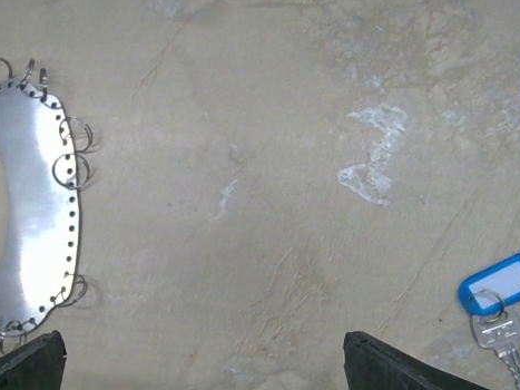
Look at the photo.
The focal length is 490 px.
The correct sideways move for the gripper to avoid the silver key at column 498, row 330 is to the left.
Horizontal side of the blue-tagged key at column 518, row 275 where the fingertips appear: left
